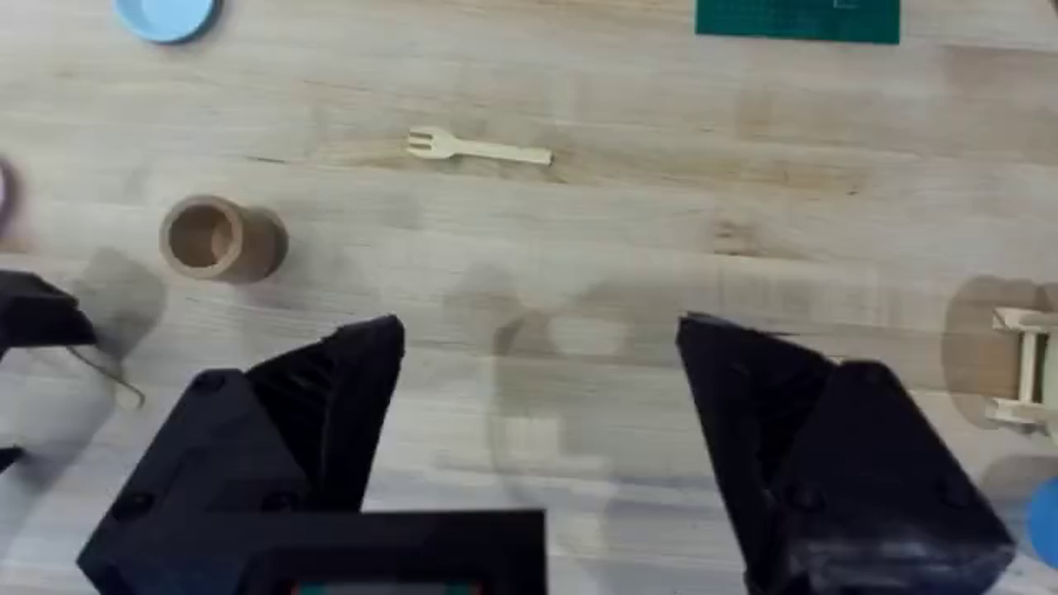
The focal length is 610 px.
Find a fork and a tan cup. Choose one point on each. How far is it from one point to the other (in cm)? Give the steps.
Fork: at (435, 142), depth ≈ 47.1 cm
Tan cup: at (222, 237), depth ≈ 44.4 cm
Offset across the image ≈ 17.0 cm
Depth offset = 47.1 - 44.4 = 2.7 cm
Straight-line distance = √(offset across the image² + depth offset²) = √(17.0² + 2.7²) = 17.2 cm
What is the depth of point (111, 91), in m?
0.476
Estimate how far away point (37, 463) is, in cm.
45.9
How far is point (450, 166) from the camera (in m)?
0.476
